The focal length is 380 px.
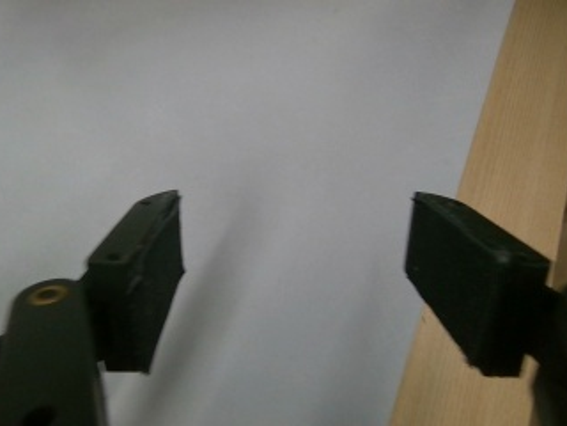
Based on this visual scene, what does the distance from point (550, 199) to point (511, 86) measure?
75mm

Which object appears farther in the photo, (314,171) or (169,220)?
(314,171)

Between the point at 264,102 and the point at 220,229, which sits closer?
the point at 220,229

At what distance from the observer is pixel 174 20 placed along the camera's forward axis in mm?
187

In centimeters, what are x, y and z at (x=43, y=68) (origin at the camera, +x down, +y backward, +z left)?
(-6.4, -16.2, 10.7)

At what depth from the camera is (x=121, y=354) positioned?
0.072m

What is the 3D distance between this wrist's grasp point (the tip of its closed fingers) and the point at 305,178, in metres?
0.069

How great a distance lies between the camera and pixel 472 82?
22.3 cm

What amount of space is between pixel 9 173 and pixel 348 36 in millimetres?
179

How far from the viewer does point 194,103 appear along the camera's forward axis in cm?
17.5

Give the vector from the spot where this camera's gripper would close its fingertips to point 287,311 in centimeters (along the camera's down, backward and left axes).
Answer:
(3.4, -4.4, 0.1)

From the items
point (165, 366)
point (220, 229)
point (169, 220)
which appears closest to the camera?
point (169, 220)

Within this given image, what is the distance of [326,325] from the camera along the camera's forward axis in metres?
0.160

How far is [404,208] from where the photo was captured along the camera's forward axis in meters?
0.187

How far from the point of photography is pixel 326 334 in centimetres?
15.8

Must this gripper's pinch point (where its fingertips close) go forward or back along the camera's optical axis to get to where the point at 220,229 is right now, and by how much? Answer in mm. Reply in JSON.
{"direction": "forward", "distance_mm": 47}

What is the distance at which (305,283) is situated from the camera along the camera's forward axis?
6.41 inches

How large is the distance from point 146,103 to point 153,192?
4.3 cm

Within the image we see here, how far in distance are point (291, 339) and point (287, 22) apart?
161mm

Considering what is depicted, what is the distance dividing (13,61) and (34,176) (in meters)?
0.057

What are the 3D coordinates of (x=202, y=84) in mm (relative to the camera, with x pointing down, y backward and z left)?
(-61, -180, 38)

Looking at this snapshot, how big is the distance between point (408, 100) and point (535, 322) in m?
0.156

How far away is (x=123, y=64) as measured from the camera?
17.2cm

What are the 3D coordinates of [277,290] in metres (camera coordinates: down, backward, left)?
(0.032, -0.159, 0.003)

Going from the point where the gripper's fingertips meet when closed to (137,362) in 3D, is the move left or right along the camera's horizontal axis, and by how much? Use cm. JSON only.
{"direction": "left", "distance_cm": 3.1}

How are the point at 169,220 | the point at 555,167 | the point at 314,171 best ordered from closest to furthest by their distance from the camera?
the point at 169,220
the point at 314,171
the point at 555,167
